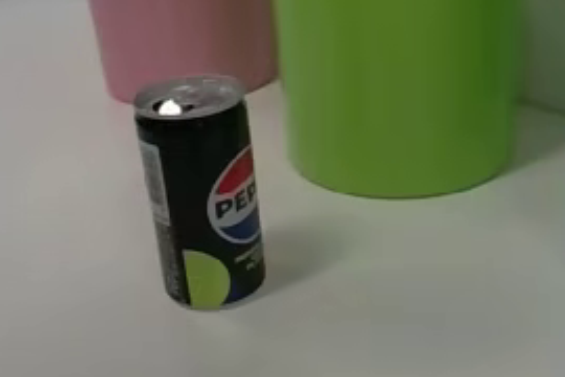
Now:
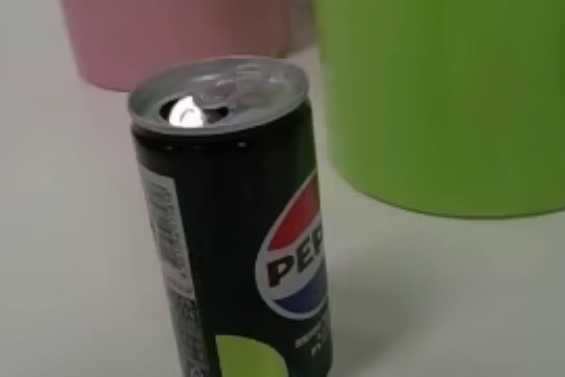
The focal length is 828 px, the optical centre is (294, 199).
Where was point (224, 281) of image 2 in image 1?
[189, 213]
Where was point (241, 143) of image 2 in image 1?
[200, 124]
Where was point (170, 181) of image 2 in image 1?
[156, 148]
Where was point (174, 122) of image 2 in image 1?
[161, 112]
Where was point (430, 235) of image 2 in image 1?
[350, 209]
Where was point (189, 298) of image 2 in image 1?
[166, 225]
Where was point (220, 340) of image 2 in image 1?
[186, 254]
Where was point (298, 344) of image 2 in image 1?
[237, 260]
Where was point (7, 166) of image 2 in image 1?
[50, 157]
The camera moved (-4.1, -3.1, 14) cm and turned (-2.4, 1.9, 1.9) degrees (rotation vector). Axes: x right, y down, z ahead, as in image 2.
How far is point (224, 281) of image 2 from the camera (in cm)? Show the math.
Match in image 1: (189, 213)
Lens distortion: small
Corrected for the turn = (189, 213) rotated by (2.4, -1.9, -1.9) degrees = (161, 182)
Parallax in y = 182 - 281 = -99 px
Pixels from centre = 182 - 199 = -17 px
Depth = (focal length * move down - pixels from centre * move ahead) / parallax = (828 * (-3.1) - (-17) * 14) / (-99) = (-2566.8 - (-238)) / (-99) = -2328.8 / (-99) = 23.5 cm
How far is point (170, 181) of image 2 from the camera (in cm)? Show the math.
Match in image 1: (156, 148)
Lens distortion: small
Corrected for the turn = (156, 148) rotated by (2.4, -1.9, -1.9) degrees = (125, 118)
Parallax in y = 118 - 181 = -63 px
Pixels from centre = 118 - 199 = -81 px
Depth = (focal length * move down - pixels from centre * move ahead) / parallax = (828 * (-3.1) - (-81) * 14) / (-63) = (-2566.8 - (-1134)) / (-63) = -1432.8 / (-63) = 22.7 cm
